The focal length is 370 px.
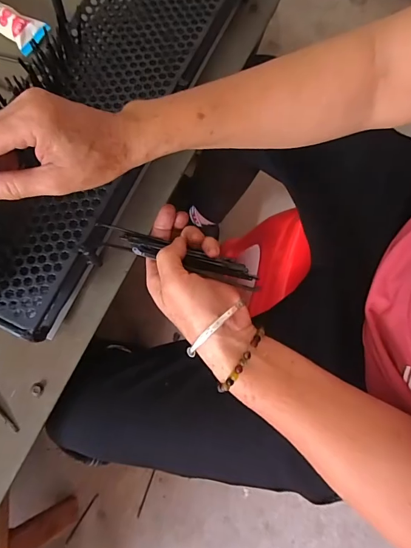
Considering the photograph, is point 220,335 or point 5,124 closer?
point 5,124

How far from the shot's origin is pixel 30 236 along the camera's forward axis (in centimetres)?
33.9

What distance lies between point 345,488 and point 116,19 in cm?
50.1

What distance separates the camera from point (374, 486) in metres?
0.290

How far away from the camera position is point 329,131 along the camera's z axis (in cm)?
32.7

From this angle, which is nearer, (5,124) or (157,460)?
(5,124)

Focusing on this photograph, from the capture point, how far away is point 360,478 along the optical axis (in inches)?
11.51

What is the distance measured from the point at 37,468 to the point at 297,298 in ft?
2.429

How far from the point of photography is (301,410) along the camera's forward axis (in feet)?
0.980

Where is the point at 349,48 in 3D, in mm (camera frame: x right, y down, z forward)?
(111, -176, 284)

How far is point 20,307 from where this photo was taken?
0.327m

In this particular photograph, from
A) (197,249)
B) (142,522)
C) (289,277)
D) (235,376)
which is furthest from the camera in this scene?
(142,522)

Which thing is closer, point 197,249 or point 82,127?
point 82,127

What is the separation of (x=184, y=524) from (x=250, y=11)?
3.368ft

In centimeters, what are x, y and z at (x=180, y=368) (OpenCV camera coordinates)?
(-2.9, 10.2, 42.5)

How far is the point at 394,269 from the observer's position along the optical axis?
0.368m

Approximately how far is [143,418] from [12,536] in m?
0.446

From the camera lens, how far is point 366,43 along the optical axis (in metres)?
0.280

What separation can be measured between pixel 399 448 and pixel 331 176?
0.367 metres

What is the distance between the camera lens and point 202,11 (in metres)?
0.403

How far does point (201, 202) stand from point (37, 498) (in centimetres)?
75.5

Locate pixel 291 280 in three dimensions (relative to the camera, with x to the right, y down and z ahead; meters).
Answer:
(0.113, 0.005, 0.513)

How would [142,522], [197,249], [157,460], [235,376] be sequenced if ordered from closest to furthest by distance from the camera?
[235,376], [197,249], [157,460], [142,522]
